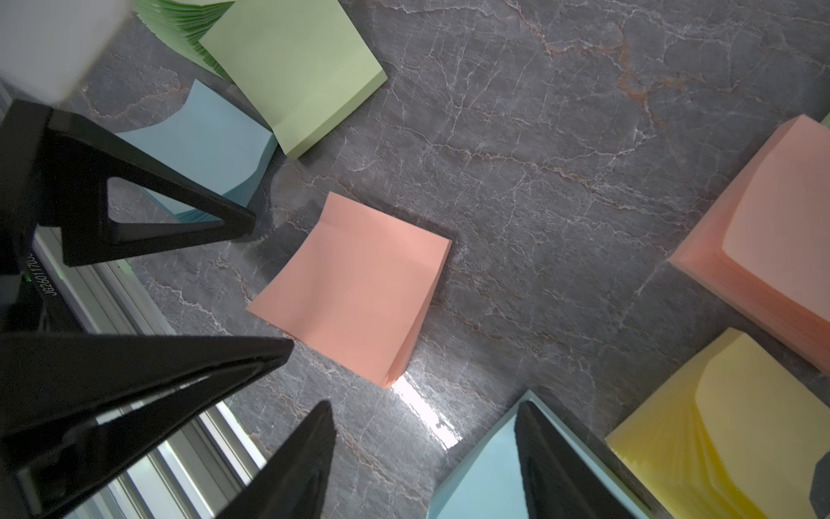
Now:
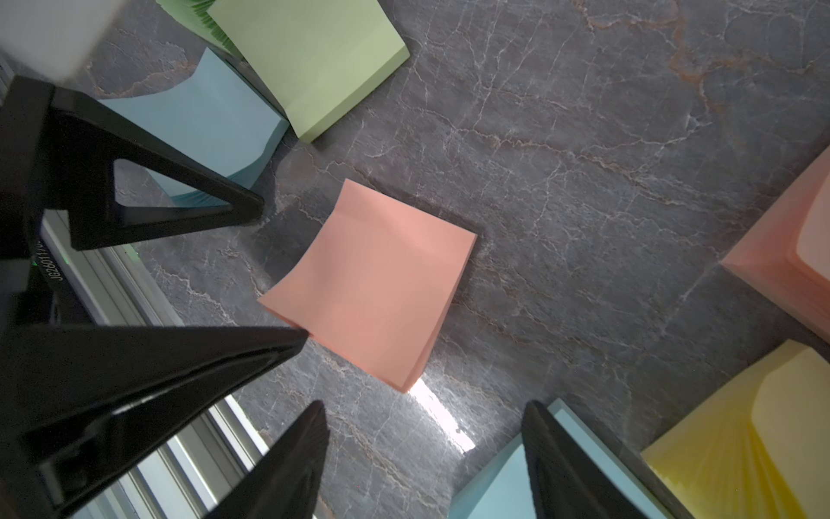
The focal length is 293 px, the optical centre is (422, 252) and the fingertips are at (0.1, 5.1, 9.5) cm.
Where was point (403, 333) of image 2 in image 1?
[384, 334]
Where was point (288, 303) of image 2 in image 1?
[276, 310]
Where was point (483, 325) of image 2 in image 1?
[460, 324]
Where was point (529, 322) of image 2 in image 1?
[501, 320]
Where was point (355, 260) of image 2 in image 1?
[339, 267]
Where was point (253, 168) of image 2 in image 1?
[247, 186]
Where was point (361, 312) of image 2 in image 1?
[345, 315]
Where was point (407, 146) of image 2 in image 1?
[386, 161]
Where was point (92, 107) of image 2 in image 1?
[88, 128]
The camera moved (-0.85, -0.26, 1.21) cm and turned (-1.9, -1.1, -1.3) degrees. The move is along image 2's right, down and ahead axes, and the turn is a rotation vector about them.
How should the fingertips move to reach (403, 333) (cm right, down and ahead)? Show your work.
In image 1: (384, 334)
Lens distortion: small
With the camera's turn undone = (384, 334) rotated by (1.9, 1.1, 1.3) degrees = (388, 323)
Shift in x = 388 − 403 = -15 px
Pixels from centre = 388 − 422 = -34 px
Depth = (focal length × move right − pixels from centre × move ahead) ÷ shift = (293 × (-0.85) − (-34) × 1.21) ÷ (-15) = (-249.05 − (-41.14)) ÷ (-15) = -207.91 ÷ (-15) = 13.9 cm
Right of the camera ≈ -0.9 cm
Down from the camera ≈ 3.6 cm
From the fingertips = (right, down, depth) − fingertips = (-0.9, 3.6, 13.9) − (0.1, 5.1, 9.5) = (-1.0, -1.5, 4.4) cm
Would the fingertips close on that exact spot? no
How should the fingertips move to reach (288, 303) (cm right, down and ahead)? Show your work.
In image 1: (276, 310)
Lens distortion: small
With the camera's turn undone = (276, 310) rotated by (1.9, 1.1, 1.3) degrees = (283, 296)
Shift in y = 296 − 303 = -7 px, too small to triangulate
Estimated depth ≈ 15.1 cm
Right of the camera = (x − centre x) × depth ÷ focal length = (288 − 422) × 15.1 ÷ 293 = -6.9 cm
Down from the camera = (y − centre y) × depth ÷ focal length = (303 − 252) × 15.1 ÷ 293 = 2.6 cm
From the fingertips = (right, down, depth) − fingertips = (-6.9, 2.6, 15.1) − (0.1, 5.1, 9.5) = (-7.0, -2.5, 5.6) cm
Would the fingertips close on that exact spot? no
